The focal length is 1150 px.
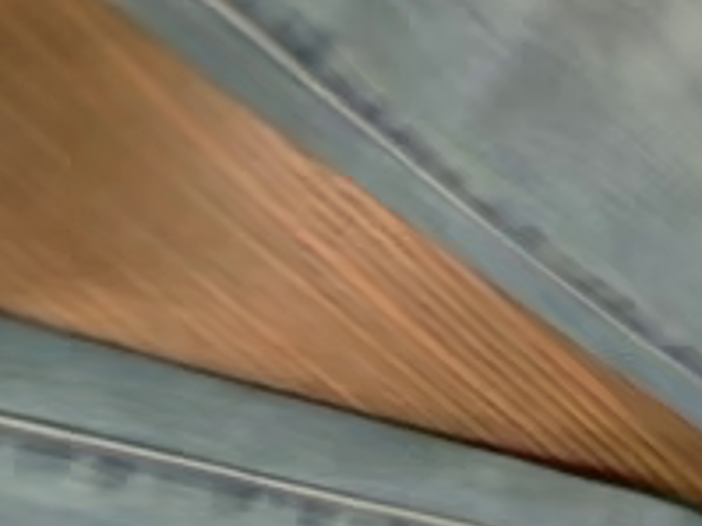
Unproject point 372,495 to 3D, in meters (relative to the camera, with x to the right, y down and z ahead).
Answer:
(0.006, 0.055, 0.279)

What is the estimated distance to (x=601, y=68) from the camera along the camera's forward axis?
0.262m

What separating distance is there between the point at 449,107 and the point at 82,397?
100mm

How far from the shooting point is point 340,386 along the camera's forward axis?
10.58 inches

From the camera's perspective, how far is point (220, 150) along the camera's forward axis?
0.246m

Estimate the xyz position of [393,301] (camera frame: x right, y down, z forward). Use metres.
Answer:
(0.010, 0.009, 0.266)

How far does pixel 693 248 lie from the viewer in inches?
11.11

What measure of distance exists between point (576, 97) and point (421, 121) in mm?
38

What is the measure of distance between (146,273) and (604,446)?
0.124m

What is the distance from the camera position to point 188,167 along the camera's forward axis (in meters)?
0.246

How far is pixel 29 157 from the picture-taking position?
0.778ft

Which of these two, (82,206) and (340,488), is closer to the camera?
(82,206)

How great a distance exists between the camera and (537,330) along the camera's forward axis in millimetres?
278

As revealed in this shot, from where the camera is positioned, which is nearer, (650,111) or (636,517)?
(650,111)

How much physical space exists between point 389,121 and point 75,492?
10.4 centimetres

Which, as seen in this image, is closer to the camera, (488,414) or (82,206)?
(82,206)

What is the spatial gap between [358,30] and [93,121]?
5.7cm

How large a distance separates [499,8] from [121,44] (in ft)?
0.265

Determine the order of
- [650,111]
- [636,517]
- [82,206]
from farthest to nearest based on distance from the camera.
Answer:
[636,517] > [650,111] > [82,206]

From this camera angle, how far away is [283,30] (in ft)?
0.794

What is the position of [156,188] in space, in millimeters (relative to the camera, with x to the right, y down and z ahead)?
(-39, -16, 245)

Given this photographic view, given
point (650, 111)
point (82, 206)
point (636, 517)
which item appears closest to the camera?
point (82, 206)

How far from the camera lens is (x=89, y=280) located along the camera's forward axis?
0.248 m
